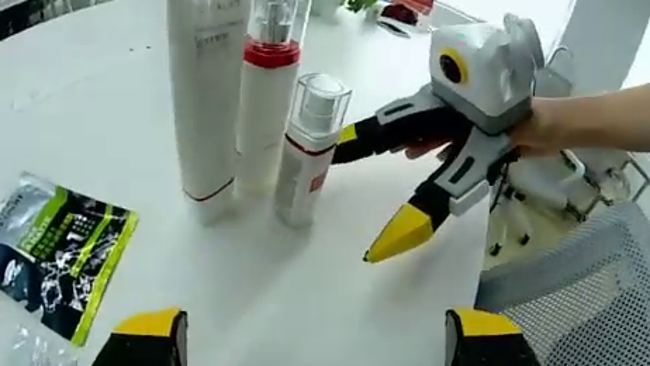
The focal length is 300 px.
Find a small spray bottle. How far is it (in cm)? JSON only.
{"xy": [320, 99], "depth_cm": 17.0}
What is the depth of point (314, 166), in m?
0.197
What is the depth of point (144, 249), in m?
0.193
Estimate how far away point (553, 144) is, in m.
0.200
